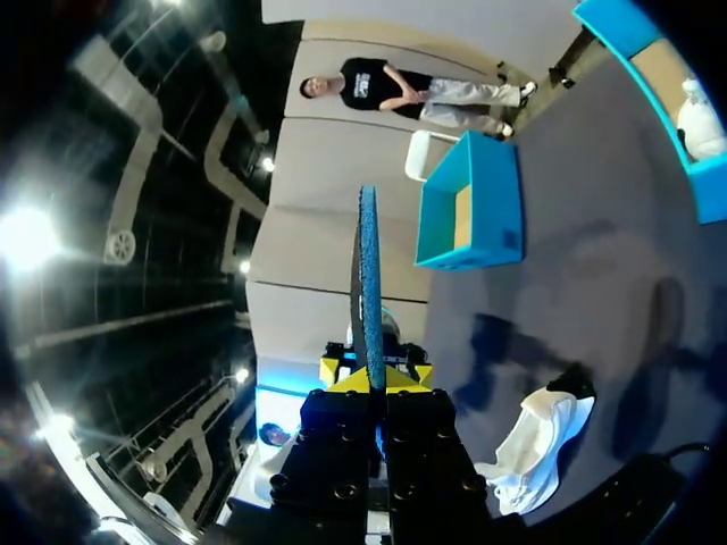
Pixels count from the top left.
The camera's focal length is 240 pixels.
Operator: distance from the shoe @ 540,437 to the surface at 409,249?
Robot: Approx. 1.72 m
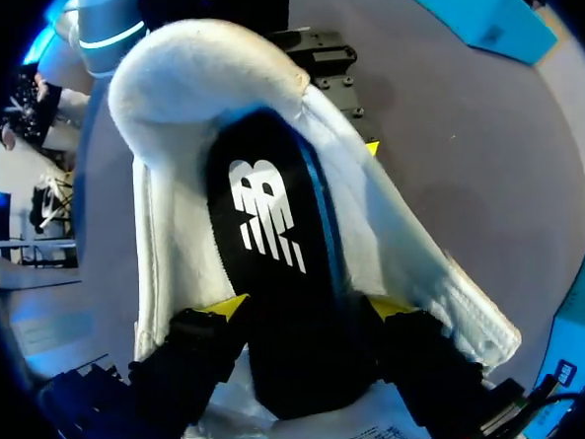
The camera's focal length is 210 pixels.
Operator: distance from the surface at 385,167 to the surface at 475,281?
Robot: Approx. 0.12 m
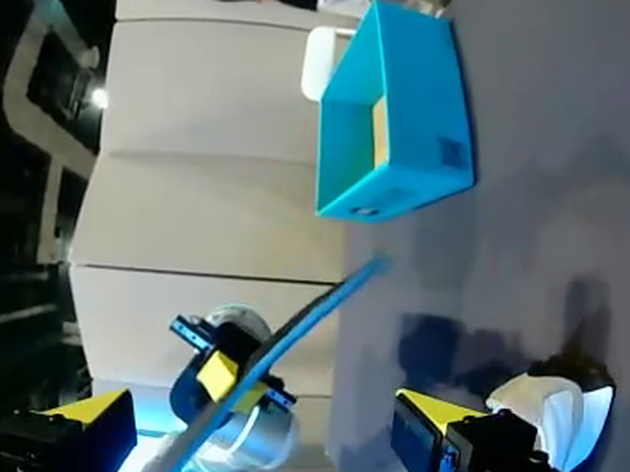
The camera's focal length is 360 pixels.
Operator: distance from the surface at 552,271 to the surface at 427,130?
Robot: Approx. 0.25 m
